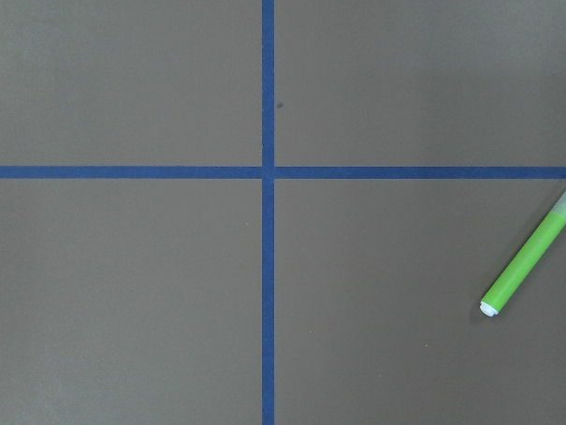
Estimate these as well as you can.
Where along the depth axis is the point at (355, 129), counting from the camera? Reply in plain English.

Seen from the camera, the point at (355, 129) lies at a depth of 36.0cm.

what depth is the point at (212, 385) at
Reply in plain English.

The distance from the camera to the point at (212, 385) comes out to 35.8cm.

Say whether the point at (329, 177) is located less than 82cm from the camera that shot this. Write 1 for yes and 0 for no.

1

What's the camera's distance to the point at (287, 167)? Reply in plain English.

The point at (287, 167) lies at roughly 36.0cm from the camera.

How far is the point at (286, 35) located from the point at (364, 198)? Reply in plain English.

The point at (364, 198) lies at a distance from the point at (286, 35) of about 15.0cm.

